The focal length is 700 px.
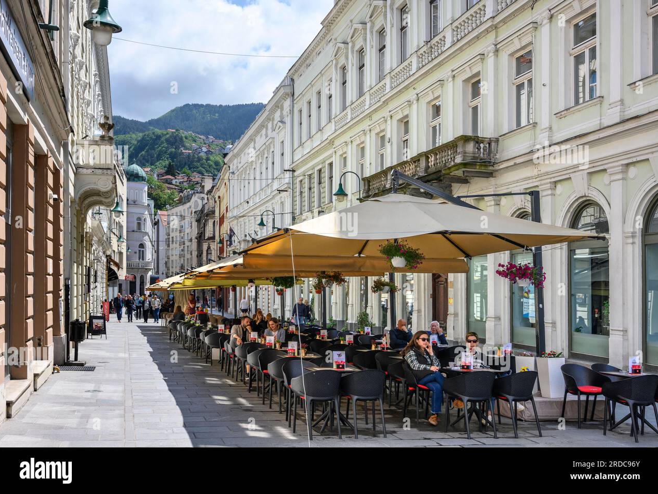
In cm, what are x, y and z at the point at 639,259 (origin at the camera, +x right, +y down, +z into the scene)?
(668, 28, 1515)

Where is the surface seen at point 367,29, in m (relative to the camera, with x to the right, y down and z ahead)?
(1.68, -9.42, 30.58)

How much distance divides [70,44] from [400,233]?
16.7 metres

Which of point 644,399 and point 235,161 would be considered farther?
point 235,161

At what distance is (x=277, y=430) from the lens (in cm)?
970

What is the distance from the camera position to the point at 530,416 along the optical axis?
10489 mm

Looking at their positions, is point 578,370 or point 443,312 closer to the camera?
point 578,370

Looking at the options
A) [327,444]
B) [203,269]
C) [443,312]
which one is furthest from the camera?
[443,312]

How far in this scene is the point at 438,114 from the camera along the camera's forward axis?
24.9 metres

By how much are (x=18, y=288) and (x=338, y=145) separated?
82.4 feet

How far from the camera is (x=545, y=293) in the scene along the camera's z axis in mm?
18353

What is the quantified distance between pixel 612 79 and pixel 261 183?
41051mm

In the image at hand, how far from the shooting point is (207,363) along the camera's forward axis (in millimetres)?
19347

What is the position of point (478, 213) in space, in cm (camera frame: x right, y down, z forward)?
(203, -45, 954)

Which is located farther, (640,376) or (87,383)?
(87,383)

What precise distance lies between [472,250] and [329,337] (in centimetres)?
798

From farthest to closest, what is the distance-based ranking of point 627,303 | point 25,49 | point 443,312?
1. point 443,312
2. point 627,303
3. point 25,49

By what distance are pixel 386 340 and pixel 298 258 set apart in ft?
8.44

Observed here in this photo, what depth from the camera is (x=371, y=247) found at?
43.5 ft

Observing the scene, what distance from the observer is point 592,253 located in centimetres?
1702

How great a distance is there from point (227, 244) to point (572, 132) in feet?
174

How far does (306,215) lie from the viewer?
1613 inches

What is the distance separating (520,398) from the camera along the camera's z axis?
9.58m
